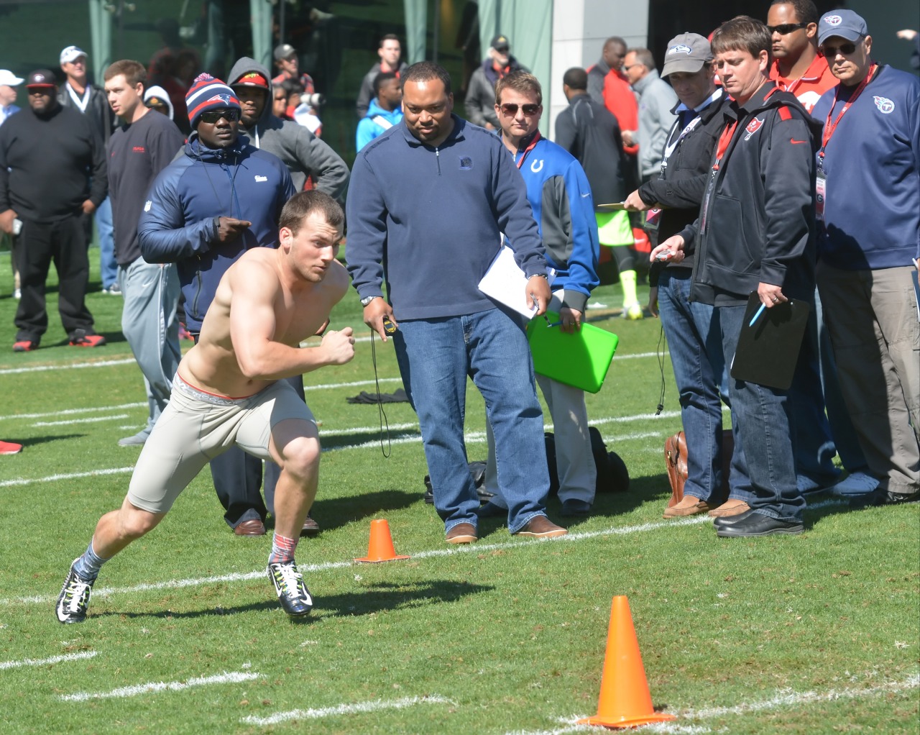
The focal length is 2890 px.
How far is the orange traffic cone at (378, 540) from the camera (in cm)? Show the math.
Opposite edges: (354, 558), (408, 558)
Actual size ≈ 26.8 cm
Apparent size = 408 − 354 = 54 px
Depth = focal length × actual size ÷ apparent size = 2890 × 26.8 ÷ 54 = 1434.3 cm
